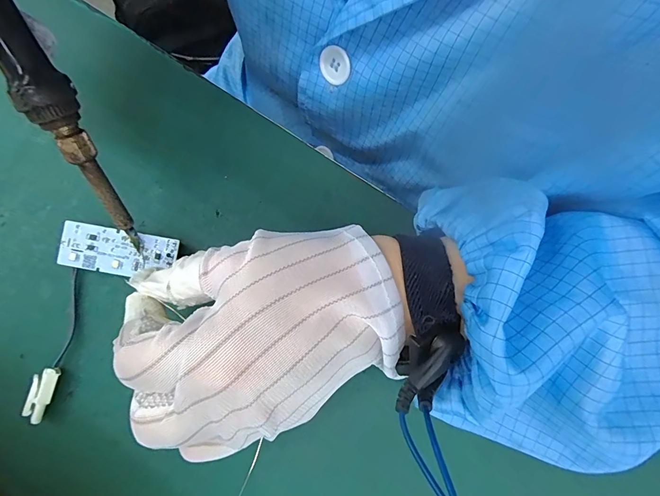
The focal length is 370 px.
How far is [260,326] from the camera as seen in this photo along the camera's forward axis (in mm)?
127

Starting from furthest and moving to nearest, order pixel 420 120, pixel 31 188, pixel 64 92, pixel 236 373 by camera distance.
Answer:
pixel 31 188 → pixel 420 120 → pixel 64 92 → pixel 236 373

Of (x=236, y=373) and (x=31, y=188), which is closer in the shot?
(x=236, y=373)

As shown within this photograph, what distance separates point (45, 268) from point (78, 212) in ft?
0.117

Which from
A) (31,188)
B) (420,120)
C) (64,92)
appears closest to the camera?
(64,92)

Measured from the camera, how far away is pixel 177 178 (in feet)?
0.722

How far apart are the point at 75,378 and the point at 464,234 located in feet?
0.685

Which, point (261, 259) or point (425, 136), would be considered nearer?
point (261, 259)

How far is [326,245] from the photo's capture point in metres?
0.147

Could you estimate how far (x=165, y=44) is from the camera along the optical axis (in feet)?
1.849

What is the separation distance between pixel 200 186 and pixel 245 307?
0.117m

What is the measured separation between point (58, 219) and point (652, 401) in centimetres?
30.1

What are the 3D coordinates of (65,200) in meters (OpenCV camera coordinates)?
(-0.155, -0.028, 0.214)

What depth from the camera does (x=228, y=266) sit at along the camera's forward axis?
5.74 inches

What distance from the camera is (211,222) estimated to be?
21.0 cm

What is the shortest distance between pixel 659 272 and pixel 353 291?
0.404ft

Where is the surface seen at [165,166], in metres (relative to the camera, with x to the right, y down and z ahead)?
(-0.100, -0.050, 0.222)

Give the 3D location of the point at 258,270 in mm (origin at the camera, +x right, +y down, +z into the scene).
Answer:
(-27, 8, 137)

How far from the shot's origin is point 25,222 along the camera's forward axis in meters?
0.212

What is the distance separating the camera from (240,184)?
0.219 m

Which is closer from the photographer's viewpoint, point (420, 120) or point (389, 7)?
point (389, 7)

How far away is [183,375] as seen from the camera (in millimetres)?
124

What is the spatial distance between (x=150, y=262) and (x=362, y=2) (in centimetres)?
16.7
